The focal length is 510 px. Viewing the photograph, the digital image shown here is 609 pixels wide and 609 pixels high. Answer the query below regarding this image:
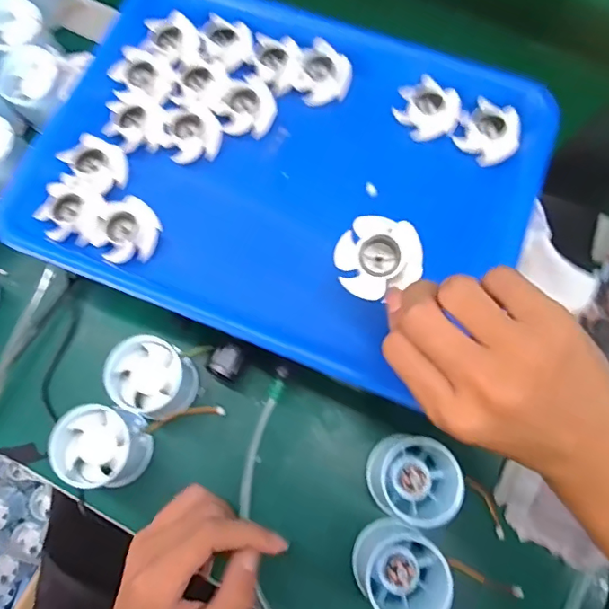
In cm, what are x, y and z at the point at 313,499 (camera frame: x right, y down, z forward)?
(0.6, 14.1, 37.2)

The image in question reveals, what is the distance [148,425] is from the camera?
1.237 ft

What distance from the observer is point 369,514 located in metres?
0.369

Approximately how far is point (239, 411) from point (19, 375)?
0.174m

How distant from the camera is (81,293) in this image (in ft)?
1.338

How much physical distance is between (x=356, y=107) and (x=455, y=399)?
257mm

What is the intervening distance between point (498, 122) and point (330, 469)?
279 millimetres

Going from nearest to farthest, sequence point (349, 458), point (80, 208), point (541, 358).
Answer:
point (541, 358)
point (80, 208)
point (349, 458)

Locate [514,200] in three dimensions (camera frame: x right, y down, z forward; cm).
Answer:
(14.1, -7.0, 34.5)

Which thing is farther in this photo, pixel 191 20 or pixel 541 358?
pixel 191 20

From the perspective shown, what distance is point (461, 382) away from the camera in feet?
0.706

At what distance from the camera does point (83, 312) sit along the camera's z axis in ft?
1.331

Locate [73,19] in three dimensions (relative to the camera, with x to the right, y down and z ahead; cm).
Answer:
(-23.0, -28.4, 48.6)

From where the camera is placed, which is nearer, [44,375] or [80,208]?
[80,208]

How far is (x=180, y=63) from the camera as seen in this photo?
0.379 metres

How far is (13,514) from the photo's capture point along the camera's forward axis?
0.806m

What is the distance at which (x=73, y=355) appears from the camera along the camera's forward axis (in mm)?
396

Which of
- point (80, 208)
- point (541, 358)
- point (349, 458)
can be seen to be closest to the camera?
point (541, 358)

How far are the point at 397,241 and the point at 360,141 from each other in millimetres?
148

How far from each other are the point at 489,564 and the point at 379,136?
0.319 m

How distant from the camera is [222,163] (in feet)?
1.207

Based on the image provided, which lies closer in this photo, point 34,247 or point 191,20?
point 34,247

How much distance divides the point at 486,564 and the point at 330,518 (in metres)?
0.114
